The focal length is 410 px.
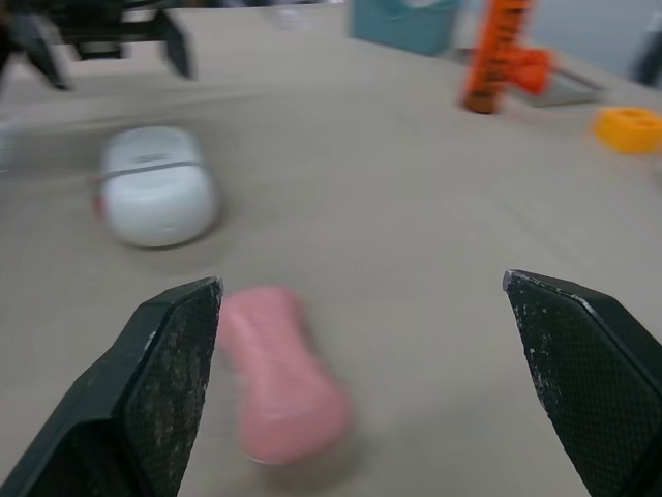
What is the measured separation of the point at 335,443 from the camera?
15.8 cm

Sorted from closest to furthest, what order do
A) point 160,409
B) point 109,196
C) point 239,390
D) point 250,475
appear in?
point 160,409 < point 250,475 < point 239,390 < point 109,196

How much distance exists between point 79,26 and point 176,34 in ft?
0.204

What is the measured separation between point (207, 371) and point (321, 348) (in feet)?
0.369

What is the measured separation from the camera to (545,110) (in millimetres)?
459

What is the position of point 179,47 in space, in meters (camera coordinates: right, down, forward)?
(-0.105, -0.140, 0.279)

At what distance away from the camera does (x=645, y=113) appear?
39.4 cm

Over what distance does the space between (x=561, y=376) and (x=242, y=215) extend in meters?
0.231

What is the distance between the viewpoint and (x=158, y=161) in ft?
0.836

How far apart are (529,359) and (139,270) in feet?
0.698

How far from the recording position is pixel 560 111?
461 mm

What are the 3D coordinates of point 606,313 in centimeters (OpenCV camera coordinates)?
(4.8, 1.1, 6.9)

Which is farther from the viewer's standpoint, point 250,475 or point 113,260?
point 113,260

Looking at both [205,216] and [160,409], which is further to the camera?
[205,216]

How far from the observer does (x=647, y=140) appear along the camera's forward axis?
0.383 metres

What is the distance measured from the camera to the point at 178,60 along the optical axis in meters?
0.278

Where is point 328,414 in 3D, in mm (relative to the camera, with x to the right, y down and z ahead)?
(-1, 62, 152)

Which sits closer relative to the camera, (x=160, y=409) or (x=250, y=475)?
(x=160, y=409)

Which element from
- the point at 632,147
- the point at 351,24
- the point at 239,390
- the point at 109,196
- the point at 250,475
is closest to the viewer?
the point at 250,475

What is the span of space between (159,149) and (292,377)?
0.187 meters

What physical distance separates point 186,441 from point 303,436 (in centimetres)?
7.8

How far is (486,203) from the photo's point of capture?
302mm

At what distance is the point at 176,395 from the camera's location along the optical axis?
0.230ft
